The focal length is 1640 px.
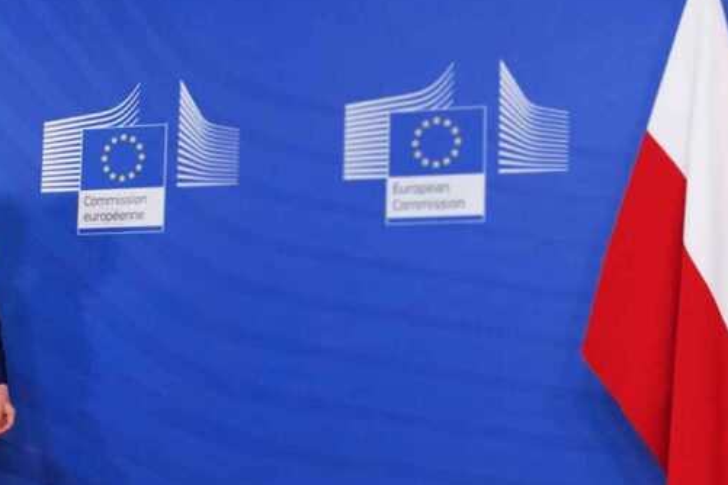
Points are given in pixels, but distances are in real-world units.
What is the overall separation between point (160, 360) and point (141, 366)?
58 mm

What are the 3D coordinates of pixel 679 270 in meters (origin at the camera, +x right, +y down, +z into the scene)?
(0.71, 0.06, 3.70)

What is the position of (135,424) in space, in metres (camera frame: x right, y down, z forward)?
(-0.61, 0.48, 4.34)

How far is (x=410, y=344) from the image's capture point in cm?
408

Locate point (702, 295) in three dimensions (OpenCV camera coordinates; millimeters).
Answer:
(743, 117, 3628)

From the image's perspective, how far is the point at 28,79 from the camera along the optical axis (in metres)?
4.63

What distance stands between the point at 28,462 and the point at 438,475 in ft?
3.88

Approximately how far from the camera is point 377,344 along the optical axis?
13.5 feet

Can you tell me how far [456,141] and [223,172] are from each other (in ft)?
2.14

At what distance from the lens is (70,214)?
4.52 m

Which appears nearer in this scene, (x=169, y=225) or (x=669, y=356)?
(x=669, y=356)

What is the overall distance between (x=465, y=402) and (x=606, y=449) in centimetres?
36

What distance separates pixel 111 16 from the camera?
454 cm

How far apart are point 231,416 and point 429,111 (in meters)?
0.93

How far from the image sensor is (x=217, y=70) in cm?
439

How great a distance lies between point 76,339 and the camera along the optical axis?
4.44m

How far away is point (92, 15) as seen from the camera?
456 cm

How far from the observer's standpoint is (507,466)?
394 centimetres

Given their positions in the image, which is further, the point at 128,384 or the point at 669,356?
the point at 128,384

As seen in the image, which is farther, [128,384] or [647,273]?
[128,384]

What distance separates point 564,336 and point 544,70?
2.15 feet
